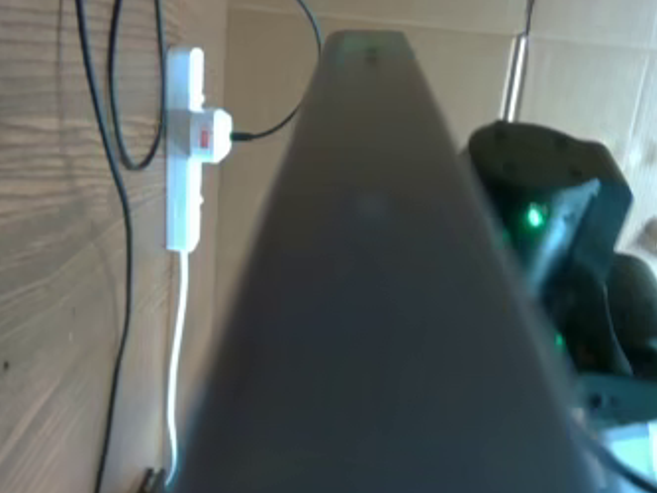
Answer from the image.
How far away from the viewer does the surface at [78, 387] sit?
43.3 centimetres.

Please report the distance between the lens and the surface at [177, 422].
77.7 centimetres.

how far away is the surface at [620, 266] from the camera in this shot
34.1 centimetres.

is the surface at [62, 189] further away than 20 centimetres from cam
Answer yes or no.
Yes.

